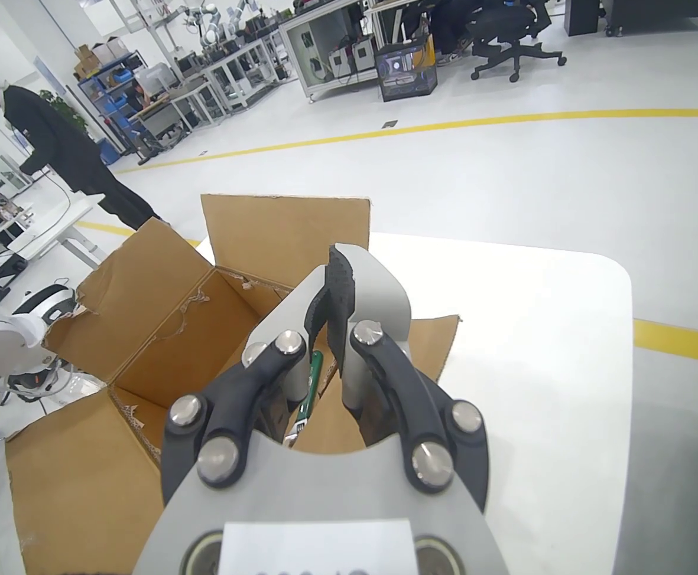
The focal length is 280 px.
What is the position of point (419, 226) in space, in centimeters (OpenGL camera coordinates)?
(35.4, 31.1, -146.7)

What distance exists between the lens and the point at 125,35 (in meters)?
4.13

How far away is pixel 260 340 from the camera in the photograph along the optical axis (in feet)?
0.30

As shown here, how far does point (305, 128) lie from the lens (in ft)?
9.27

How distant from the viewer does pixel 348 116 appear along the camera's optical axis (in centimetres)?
267.0

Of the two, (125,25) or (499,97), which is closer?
(499,97)

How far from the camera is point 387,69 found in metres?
2.40

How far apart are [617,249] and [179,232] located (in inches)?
111.57

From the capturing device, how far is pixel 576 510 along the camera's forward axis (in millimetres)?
278

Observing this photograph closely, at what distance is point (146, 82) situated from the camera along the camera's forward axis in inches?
160.75

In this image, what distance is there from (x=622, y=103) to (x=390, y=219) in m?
1.58

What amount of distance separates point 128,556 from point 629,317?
1.973 ft

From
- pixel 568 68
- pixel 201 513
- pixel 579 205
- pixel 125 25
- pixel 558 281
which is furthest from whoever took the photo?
pixel 125 25

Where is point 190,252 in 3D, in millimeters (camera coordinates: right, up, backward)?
(-260, 55, -445)

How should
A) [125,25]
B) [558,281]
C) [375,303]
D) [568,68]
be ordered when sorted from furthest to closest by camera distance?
[125,25], [568,68], [558,281], [375,303]

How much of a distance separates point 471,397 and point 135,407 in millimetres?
440

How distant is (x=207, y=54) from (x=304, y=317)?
18.931 ft

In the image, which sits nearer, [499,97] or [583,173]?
[583,173]

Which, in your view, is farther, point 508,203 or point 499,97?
point 499,97

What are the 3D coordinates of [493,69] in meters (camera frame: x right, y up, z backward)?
(1.270, 1.903, -2.314)

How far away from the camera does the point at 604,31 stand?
217.9cm

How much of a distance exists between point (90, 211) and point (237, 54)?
3171 mm

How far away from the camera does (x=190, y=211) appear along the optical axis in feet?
8.31
